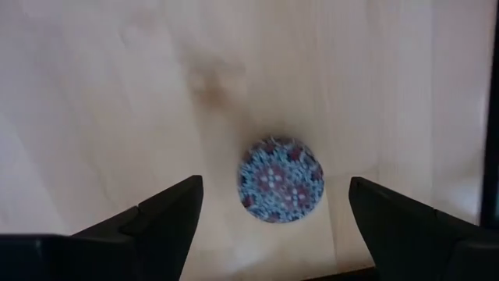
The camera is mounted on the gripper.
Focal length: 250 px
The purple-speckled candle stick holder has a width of 59 mm.
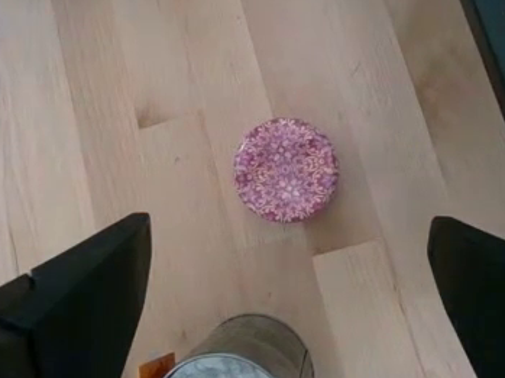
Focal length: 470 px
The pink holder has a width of 60 mm.
